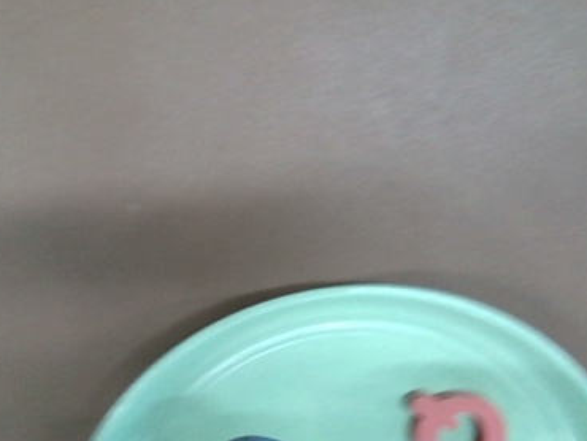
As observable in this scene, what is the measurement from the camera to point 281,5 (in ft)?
0.67

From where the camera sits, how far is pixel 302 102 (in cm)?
20.8

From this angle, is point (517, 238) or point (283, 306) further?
point (517, 238)

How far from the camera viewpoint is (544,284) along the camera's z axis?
215mm

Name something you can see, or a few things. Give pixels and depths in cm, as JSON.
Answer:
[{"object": "green plate", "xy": [579, 419], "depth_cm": 20.1}, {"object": "red letter", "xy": [459, 433], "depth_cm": 21.3}]

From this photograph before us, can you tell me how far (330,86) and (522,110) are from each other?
0.07 meters

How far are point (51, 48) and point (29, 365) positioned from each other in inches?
4.27

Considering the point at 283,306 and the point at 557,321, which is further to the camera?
the point at 557,321

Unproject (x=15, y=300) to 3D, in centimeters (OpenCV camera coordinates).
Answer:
(-9.7, 2.8, 21.2)

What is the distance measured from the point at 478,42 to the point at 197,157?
3.95 inches

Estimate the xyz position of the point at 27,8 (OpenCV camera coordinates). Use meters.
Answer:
(-0.085, -0.068, 0.204)

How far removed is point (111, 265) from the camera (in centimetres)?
21.1

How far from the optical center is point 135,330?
8.39 inches

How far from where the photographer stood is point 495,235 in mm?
213

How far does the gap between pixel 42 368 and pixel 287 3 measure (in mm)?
150

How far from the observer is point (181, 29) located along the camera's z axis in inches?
8.08

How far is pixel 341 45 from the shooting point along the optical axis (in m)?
0.21
